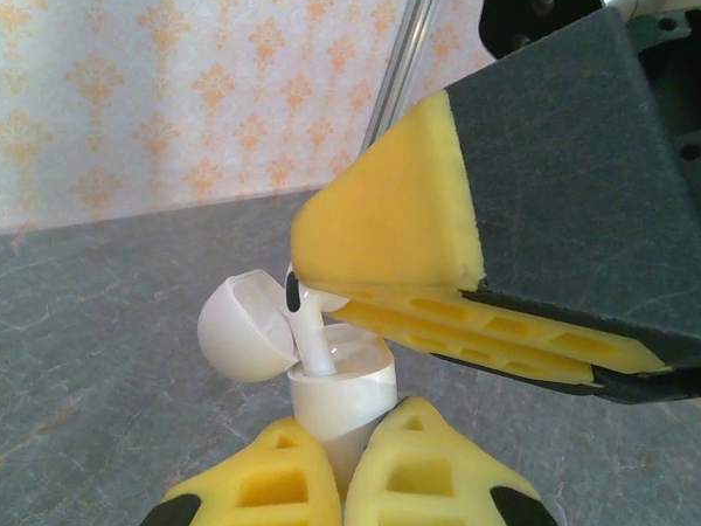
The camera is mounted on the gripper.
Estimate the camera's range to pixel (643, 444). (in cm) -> About 49 cm.
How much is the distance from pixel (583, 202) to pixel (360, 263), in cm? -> Around 4 cm, point to point.
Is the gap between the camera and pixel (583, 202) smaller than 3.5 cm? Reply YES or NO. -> NO
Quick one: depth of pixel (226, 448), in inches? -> Depth: 14 in.
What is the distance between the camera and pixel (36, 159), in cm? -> Looks like 47 cm.
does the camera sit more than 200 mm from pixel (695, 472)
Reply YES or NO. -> YES
